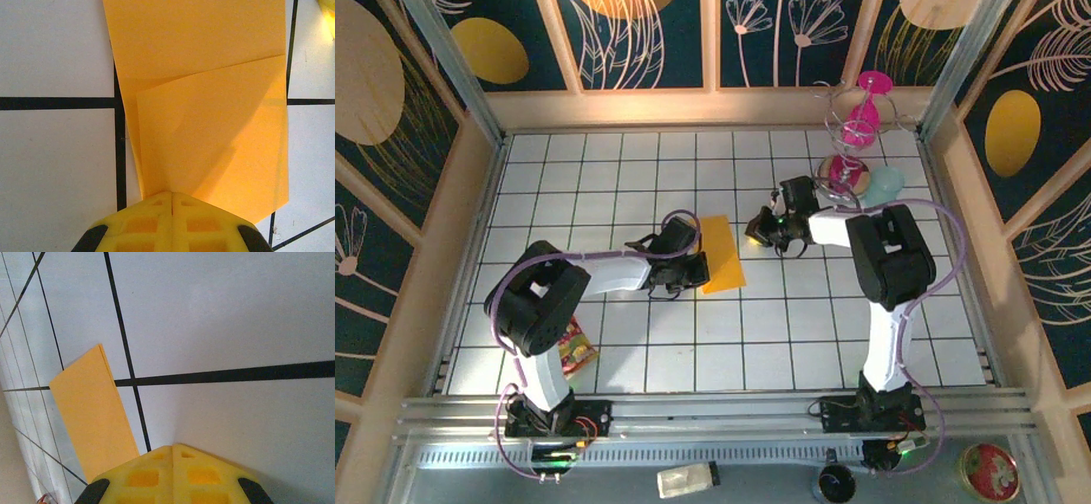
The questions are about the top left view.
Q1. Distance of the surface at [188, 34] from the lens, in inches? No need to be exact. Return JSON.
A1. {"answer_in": 3}

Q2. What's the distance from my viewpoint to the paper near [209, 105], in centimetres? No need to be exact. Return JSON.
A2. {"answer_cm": 10}

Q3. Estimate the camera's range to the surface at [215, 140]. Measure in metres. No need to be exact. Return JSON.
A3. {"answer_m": 0.10}

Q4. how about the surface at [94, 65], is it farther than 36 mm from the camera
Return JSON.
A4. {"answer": true}

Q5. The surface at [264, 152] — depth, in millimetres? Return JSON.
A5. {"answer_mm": 121}

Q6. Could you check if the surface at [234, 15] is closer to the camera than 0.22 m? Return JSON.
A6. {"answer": true}

